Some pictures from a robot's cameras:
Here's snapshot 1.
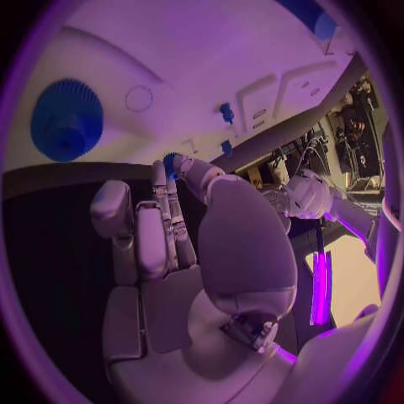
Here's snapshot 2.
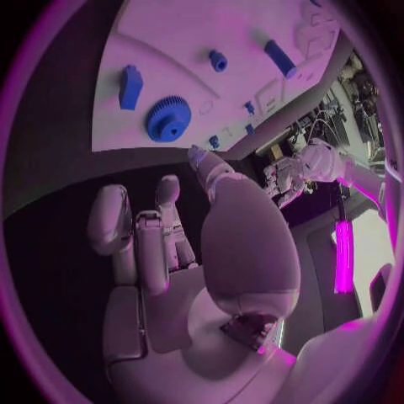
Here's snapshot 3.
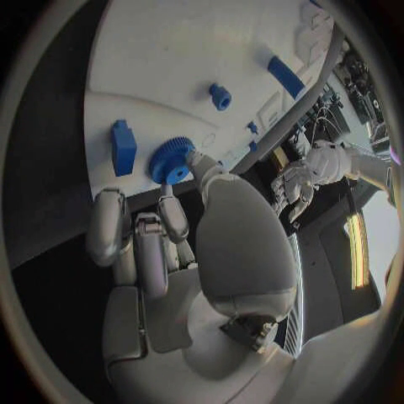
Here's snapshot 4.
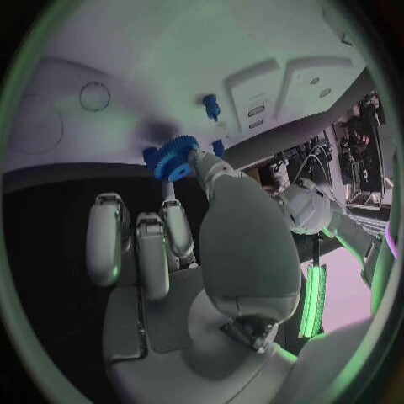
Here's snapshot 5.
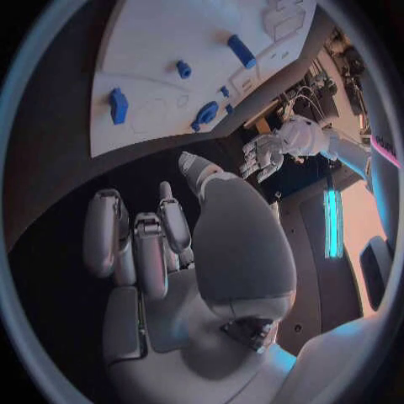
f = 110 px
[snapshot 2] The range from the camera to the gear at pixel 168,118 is 0.12 m.
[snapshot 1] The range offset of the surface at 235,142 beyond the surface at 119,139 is 0.15 m.
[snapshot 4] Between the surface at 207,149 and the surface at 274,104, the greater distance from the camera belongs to the surface at 207,149.
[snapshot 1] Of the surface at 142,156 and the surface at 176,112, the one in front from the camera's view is the surface at 176,112.
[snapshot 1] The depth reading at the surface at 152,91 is 0.07 m.
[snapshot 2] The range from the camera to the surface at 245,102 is 0.18 m.
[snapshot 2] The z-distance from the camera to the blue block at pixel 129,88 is 0.06 m.
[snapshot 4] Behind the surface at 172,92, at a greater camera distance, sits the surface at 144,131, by 0.03 m.
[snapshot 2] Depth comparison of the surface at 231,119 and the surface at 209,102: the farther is the surface at 231,119.
